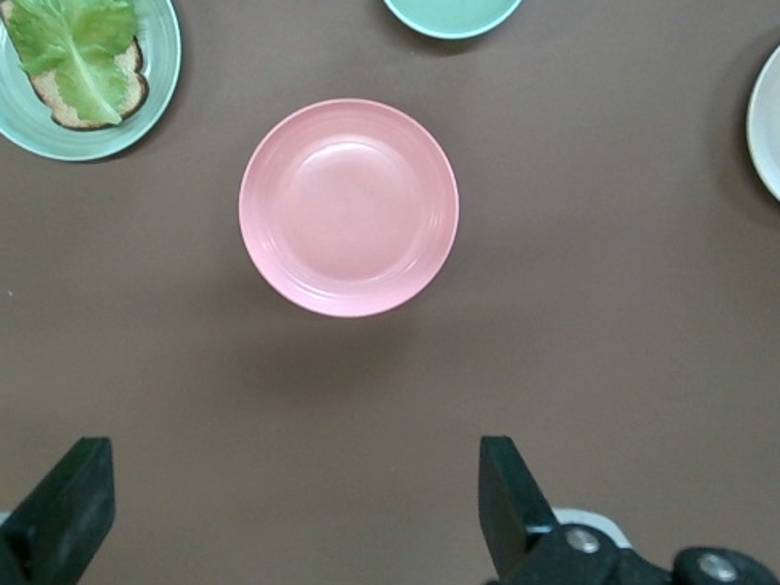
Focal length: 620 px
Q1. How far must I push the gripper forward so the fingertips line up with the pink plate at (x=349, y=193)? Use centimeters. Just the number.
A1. 41.7

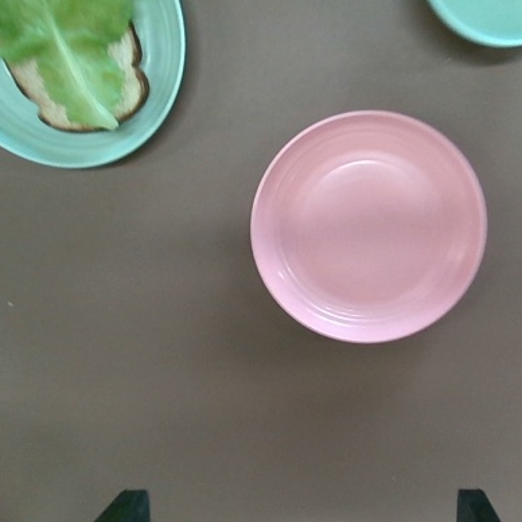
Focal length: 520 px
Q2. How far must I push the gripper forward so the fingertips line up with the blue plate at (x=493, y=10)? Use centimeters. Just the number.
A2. 25.9

